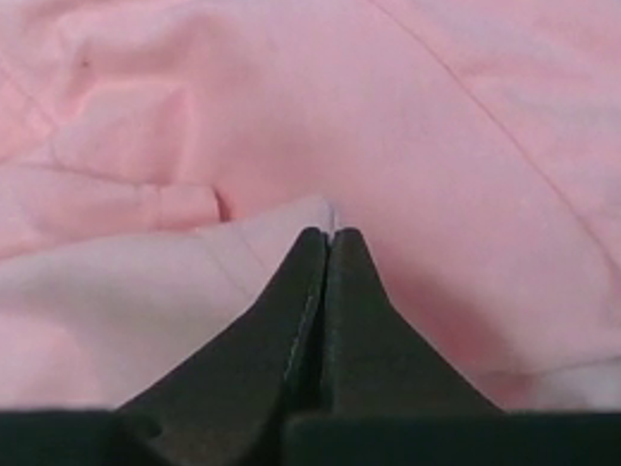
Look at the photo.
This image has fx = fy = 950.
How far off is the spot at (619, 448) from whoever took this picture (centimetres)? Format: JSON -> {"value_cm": 3.4}
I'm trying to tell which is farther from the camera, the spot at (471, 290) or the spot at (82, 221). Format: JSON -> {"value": "spot at (82, 221)"}
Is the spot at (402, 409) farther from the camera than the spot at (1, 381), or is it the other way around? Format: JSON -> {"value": "spot at (1, 381)"}
